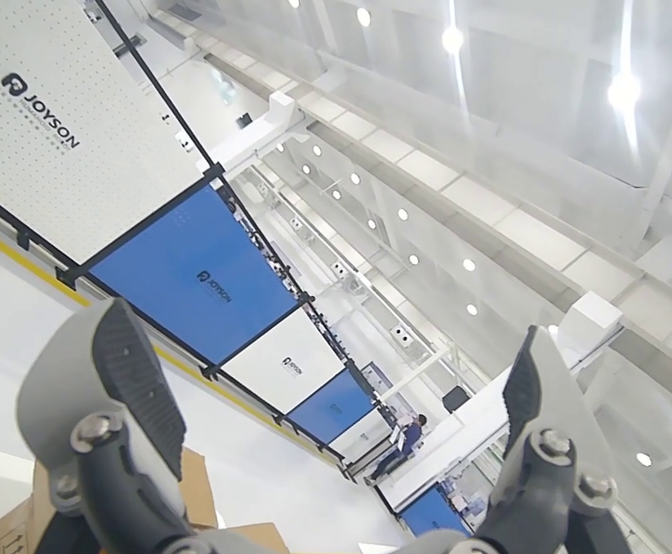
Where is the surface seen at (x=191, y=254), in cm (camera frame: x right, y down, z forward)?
(-100.2, -15.5, 271.0)

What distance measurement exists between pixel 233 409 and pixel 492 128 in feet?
28.775

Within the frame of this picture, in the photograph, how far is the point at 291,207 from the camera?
1293.3cm

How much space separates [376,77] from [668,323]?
30.502ft

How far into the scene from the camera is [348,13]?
11088mm

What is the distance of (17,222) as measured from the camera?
201.9 centimetres

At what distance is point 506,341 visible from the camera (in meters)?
10.411

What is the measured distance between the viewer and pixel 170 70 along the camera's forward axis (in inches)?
571.62

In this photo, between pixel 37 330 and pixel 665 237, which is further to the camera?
pixel 665 237

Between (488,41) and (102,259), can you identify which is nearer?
(102,259)

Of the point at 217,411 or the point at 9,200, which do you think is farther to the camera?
the point at 217,411

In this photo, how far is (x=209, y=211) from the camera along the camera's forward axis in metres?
2.601

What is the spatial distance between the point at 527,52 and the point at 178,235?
27.893 ft

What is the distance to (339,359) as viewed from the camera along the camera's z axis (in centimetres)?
433.0

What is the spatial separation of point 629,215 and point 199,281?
28.402 feet

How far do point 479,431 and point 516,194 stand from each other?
530.9cm

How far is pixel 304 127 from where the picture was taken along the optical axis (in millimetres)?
13686

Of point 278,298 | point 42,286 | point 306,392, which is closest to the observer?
point 42,286

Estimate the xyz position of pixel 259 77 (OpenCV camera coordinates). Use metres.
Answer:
(-2.714, -7.066, 14.146)

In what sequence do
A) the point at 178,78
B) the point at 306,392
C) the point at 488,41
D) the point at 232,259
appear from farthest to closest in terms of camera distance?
the point at 178,78
the point at 488,41
the point at 306,392
the point at 232,259

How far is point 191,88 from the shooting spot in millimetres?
14594

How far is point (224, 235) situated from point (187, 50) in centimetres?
1541.8

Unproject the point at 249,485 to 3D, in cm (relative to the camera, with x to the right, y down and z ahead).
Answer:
(-63.3, 152.6, 271.9)
